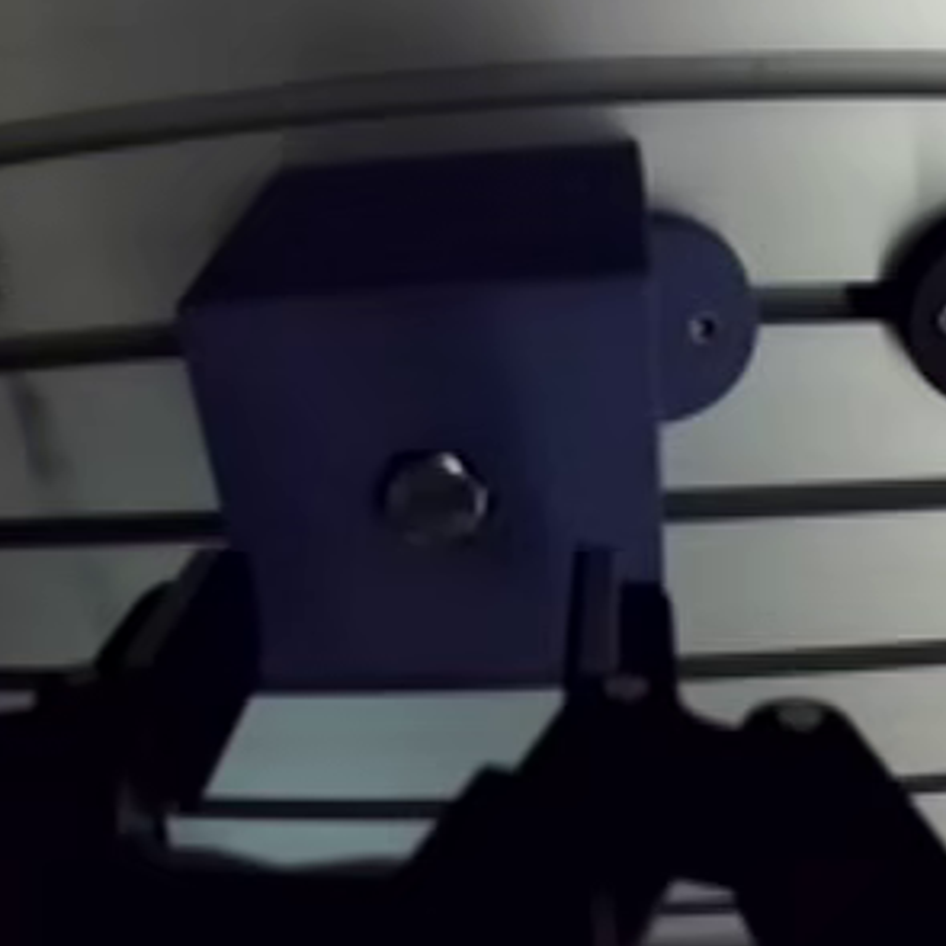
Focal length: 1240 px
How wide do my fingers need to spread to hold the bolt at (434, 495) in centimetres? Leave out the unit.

1.7

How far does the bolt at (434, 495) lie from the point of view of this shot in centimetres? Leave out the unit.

19.8

